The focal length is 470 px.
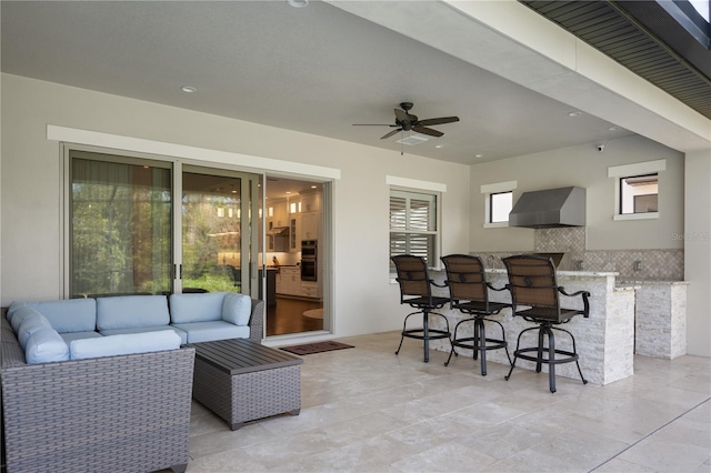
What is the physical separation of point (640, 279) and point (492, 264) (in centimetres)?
243

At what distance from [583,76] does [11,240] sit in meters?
5.16

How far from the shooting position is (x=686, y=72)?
409cm

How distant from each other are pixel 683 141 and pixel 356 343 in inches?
181

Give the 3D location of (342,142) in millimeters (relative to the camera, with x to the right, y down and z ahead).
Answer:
(-189, -1386, 6973)

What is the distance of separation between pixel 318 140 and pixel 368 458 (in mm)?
4777

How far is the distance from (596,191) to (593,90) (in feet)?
11.7

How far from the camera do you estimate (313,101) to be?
521 centimetres

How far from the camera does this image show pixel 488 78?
450cm

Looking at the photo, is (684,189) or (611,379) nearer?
(611,379)

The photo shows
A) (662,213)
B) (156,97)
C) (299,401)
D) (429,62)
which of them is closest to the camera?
(299,401)

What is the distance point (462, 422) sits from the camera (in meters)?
3.37

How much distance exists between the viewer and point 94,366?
2.31 metres

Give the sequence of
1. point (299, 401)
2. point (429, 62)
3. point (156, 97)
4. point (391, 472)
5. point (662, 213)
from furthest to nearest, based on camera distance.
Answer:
point (662, 213), point (156, 97), point (429, 62), point (299, 401), point (391, 472)

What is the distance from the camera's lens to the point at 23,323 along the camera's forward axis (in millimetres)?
3004

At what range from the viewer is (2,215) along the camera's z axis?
14.4ft

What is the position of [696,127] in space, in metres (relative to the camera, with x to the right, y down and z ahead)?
(3.66, -1.18, 5.08)

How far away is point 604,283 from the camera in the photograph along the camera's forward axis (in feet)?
14.2

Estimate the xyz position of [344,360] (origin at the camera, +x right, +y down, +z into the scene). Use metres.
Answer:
(-0.12, 1.40, 5.33)

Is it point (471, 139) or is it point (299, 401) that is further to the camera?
point (471, 139)

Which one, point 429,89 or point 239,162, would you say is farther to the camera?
point 239,162

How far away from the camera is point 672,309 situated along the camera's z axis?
18.2 ft

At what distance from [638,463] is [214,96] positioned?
15.7 ft
